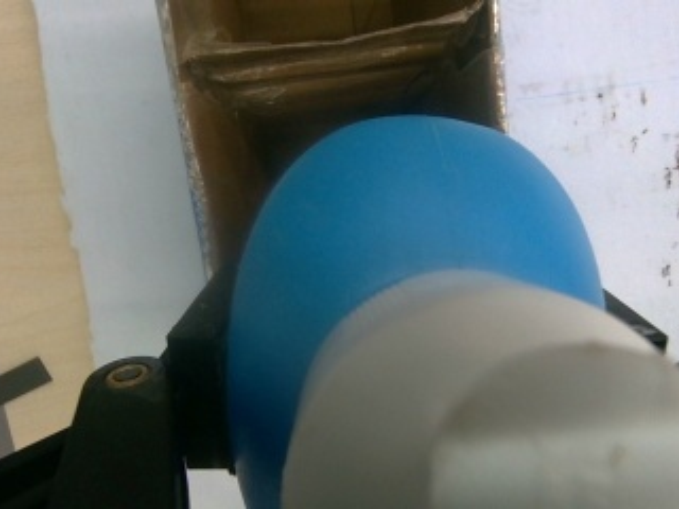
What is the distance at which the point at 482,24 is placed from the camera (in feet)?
0.484

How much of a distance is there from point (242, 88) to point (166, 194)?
14.9 centimetres

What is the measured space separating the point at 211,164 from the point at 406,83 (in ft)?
0.336

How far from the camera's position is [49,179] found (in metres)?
0.322

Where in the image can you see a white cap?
(503, 414)

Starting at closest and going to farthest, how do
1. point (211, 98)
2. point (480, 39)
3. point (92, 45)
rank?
point (480, 39), point (211, 98), point (92, 45)

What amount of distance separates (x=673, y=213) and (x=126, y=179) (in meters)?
0.389

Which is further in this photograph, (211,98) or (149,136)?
(149,136)

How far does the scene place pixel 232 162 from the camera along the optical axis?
0.190 metres

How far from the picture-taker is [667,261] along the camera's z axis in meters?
0.331

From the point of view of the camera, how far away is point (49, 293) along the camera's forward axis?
33.4 cm

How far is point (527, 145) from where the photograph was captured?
0.318m

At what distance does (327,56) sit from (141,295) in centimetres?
23.1

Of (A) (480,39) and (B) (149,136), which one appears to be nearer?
(A) (480,39)

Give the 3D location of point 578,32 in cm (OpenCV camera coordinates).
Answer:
(16.3, -15.2, 31.0)

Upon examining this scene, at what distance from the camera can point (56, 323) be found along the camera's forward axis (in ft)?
1.106

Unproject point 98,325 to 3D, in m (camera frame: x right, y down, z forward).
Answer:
(-0.171, 0.051, 0.329)

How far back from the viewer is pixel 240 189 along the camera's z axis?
0.202 meters
